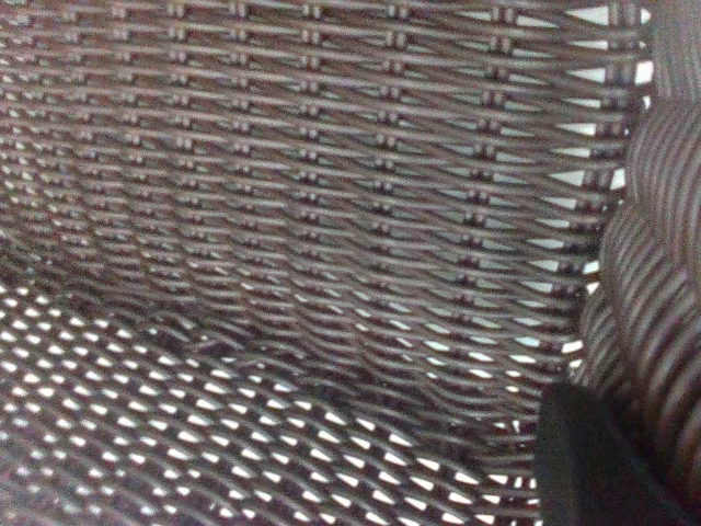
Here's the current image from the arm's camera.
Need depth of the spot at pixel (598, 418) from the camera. Roughly 11.0 cm from the viewpoint.
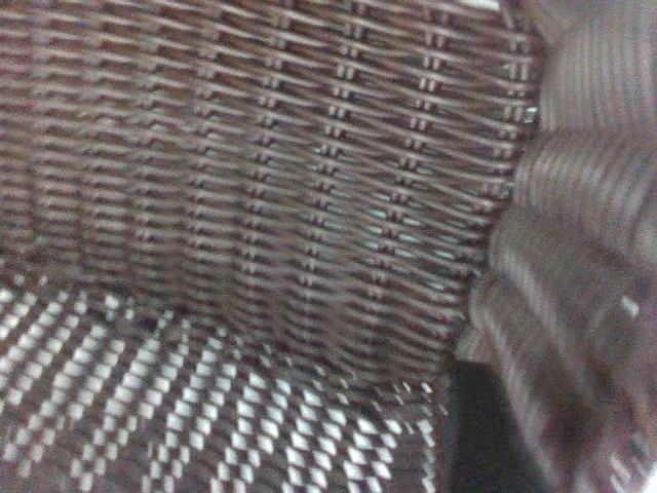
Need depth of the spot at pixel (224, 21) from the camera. Roughly 21.4 cm from the viewpoint.
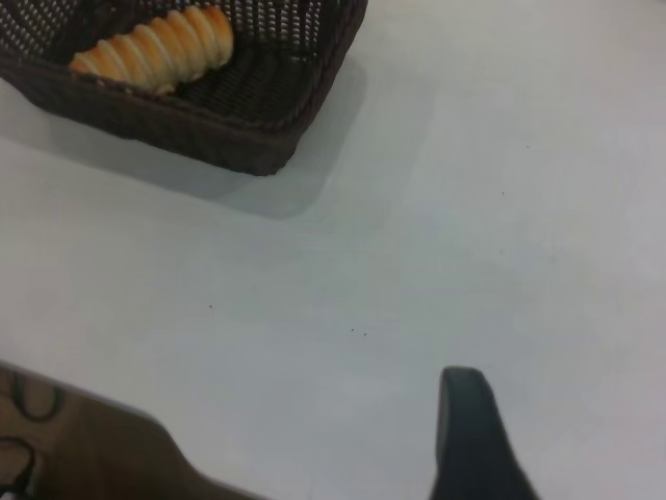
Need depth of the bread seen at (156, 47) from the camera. Roughly 51.3 cm from the viewpoint.
